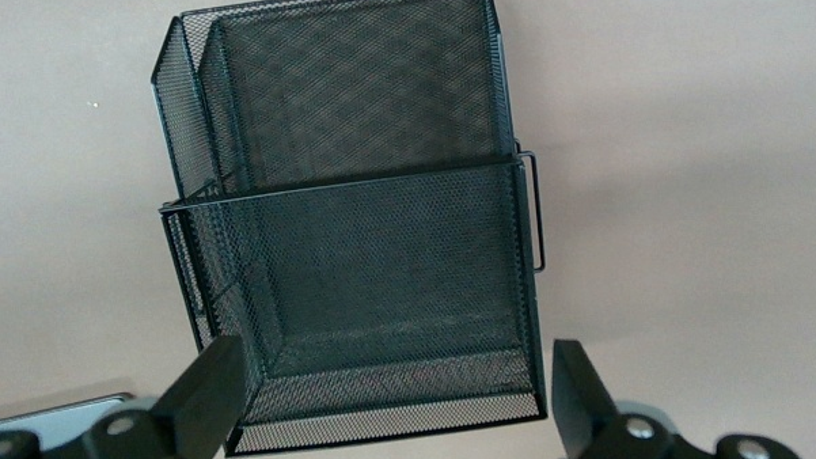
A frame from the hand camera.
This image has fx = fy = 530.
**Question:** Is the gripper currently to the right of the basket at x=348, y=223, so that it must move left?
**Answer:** yes

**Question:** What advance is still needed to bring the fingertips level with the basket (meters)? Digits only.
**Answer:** 0.348

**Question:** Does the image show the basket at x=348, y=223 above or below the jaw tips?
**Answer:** above

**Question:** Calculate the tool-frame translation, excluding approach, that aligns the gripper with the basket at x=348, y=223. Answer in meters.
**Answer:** left by 0.073 / down by 0.041

